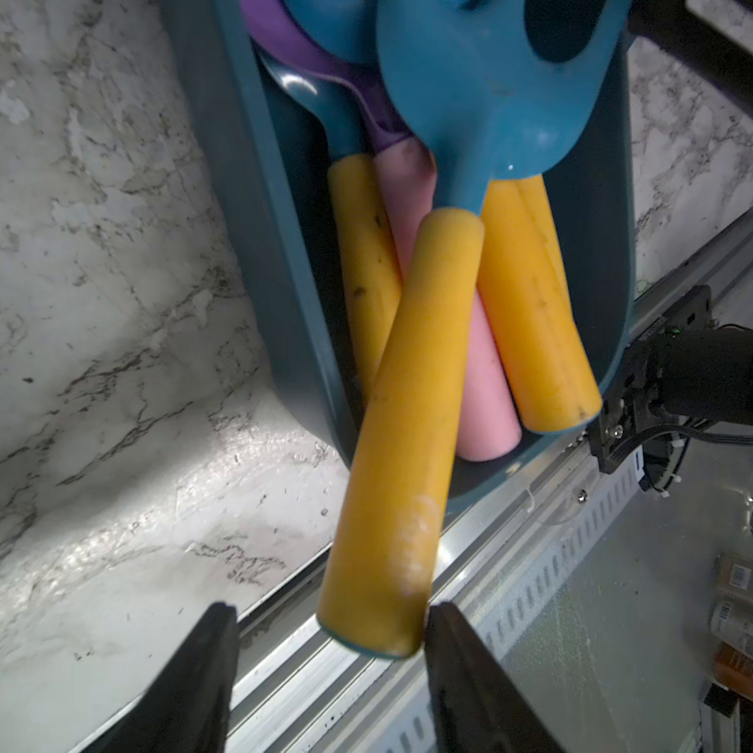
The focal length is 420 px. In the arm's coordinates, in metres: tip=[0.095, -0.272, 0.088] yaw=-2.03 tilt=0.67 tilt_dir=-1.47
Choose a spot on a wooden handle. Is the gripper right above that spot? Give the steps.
Wooden handle: pixel (376, 589)
Where the gripper would land: (211, 502)
Error right in the image ≈ 0.000 m
Error up in the image ≈ 0.017 m (measured in the arm's xy plane; from this camera angle, the point appears below the landing spot)
Image right, in the arm's axes = (cos(yaw), sin(yaw)) = (cos(-2.03), sin(-2.03)) = (-0.443, -0.896)
Image up, in the arm's axes = (-sin(yaw), cos(yaw)) = (0.896, -0.443)
Move = error right × image right + error up × image up = 0.000 × (-0.443, -0.896) + 0.017 × (0.896, -0.443) = (0.015, -0.008) m
Goal = tip + move = (0.095, -0.272) + (0.015, -0.008) = (0.110, -0.280) m
Length of the move = √(0.015² + (-0.008)²) = 0.017 m
Lined up (within 0.02 m)? 0.017 < 0.02, so yes
